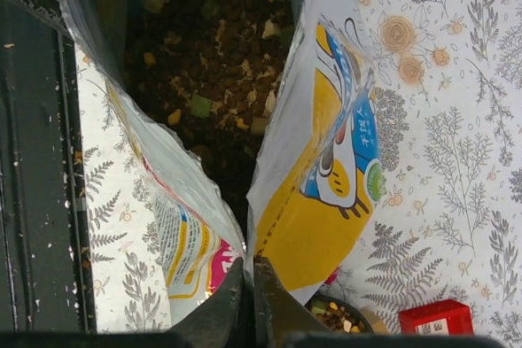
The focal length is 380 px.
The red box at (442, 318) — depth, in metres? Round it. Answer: Its depth is about 0.40 m.
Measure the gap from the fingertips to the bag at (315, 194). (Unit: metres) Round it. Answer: About 0.06 m.
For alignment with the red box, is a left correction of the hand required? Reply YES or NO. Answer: NO.
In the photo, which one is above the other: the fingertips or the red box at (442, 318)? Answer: The fingertips appear above the red box at (442, 318) in the photo.
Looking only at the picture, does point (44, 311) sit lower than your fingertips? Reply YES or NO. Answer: YES.
